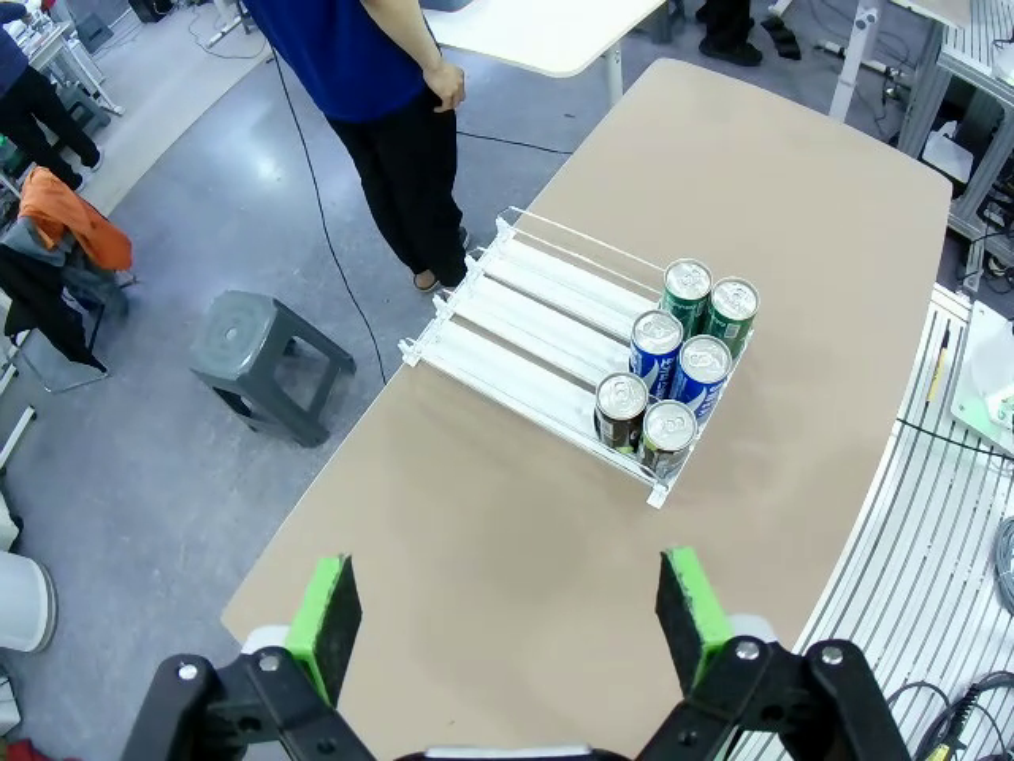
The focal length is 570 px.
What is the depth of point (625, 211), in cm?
79.2
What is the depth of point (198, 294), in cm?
209.6
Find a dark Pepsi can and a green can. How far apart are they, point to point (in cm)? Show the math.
Dark Pepsi can: pixel (656, 340), depth ≈ 55.1 cm
Green can: pixel (734, 302), depth ≈ 55.2 cm
Offset in the image plane ≈ 9.5 cm
Depth offset = 55.2 - 55.1 = 0.1 cm
Straight-line distance = √(offset in the image plane² + depth offset²) = √(9.5² + 0.1²) = 9.5 cm
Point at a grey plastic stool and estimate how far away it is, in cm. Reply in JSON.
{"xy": [247, 332], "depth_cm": 142.2}
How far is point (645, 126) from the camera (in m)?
0.858
